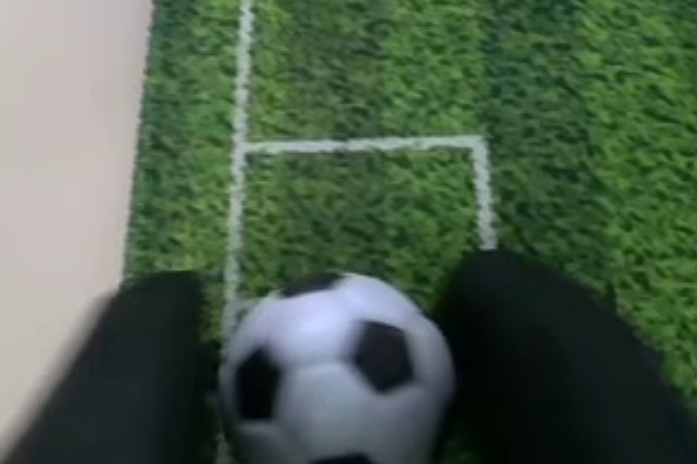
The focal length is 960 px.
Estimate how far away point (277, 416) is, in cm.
8.1
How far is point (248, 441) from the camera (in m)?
0.083
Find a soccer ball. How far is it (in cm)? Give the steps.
Pixel: (340, 387)
Edge pixels: (226, 424), (452, 371)
Size in the image = √((452 - 226)² + (424 - 371)²) = 232 px
Physical size ≈ 2.0 cm
Depth = focal length × physical size / size in the image = 960 × 2.0 / 232 = 8.3 cm
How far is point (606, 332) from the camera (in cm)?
7.6
